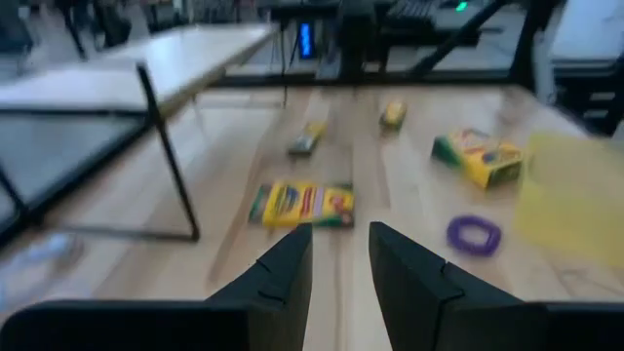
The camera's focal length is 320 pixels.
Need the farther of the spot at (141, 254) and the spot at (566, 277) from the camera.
spot at (141, 254)

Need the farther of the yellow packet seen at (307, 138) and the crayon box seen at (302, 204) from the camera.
yellow packet

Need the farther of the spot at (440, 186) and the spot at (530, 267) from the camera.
spot at (440, 186)

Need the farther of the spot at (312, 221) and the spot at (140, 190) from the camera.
spot at (140, 190)

